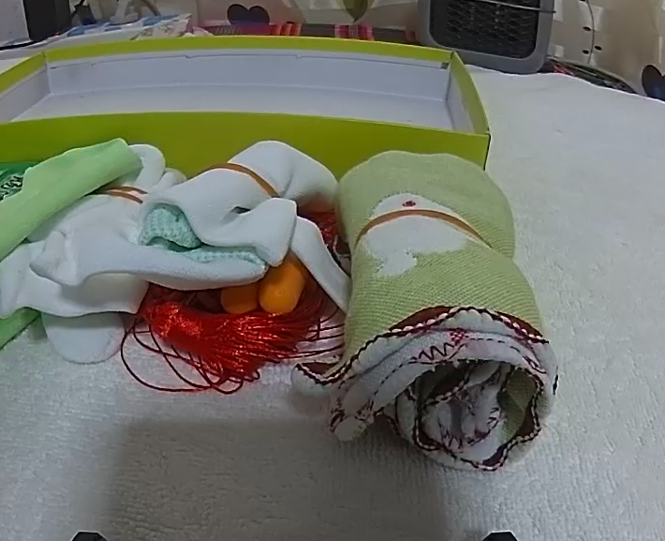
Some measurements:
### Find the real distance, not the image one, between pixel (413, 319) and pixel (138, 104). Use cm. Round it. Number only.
28

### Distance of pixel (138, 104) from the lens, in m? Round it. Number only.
0.33

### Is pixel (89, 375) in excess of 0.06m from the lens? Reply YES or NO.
YES

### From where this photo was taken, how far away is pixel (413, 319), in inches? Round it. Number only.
4

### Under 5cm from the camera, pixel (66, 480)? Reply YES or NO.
NO

